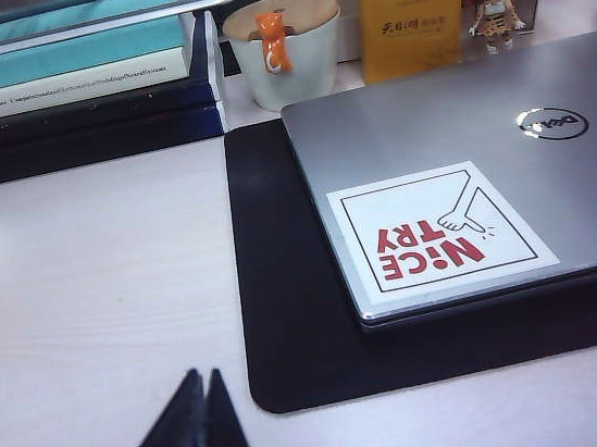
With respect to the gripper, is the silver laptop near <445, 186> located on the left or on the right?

right

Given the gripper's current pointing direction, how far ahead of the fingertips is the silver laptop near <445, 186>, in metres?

0.186 metres

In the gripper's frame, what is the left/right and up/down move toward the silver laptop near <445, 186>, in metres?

right 0.116 metres and down 0.070 metres

